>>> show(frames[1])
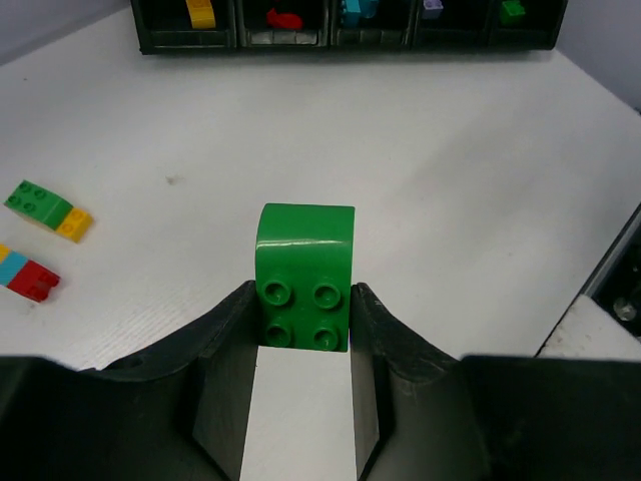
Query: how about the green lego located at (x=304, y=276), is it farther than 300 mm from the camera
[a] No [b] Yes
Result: a
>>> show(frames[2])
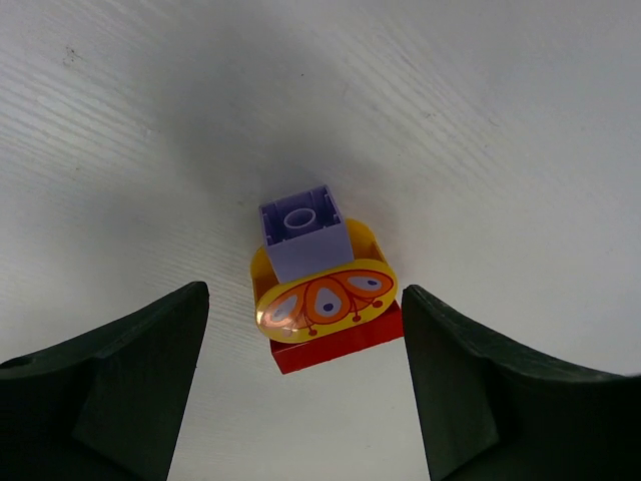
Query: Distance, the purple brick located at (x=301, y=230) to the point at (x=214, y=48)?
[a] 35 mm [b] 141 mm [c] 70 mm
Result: c
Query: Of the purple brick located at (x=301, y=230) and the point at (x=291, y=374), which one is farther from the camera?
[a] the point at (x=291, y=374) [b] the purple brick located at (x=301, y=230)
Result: a
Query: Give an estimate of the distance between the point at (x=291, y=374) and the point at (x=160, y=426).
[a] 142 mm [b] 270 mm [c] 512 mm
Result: a
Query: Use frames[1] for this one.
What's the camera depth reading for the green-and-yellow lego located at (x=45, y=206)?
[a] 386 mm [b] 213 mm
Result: a
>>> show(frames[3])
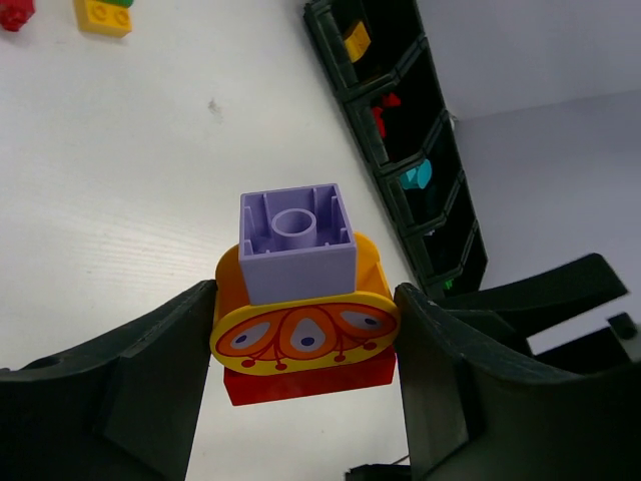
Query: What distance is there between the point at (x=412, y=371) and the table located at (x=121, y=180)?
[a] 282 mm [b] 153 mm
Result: a
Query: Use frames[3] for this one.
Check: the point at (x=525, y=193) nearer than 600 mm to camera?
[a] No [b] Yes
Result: a
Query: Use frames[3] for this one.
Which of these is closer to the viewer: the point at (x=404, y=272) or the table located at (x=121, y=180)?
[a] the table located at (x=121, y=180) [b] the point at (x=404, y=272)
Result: a
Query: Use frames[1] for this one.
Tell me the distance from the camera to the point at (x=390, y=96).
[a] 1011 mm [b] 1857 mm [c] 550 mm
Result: c
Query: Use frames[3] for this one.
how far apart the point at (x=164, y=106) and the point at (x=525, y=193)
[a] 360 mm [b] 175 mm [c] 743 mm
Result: c
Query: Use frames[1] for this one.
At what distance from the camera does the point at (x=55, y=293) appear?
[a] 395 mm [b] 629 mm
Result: a
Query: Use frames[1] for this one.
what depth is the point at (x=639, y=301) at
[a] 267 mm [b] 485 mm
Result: b
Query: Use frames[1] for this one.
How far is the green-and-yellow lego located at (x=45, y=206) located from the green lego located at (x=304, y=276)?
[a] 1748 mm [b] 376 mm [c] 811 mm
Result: b
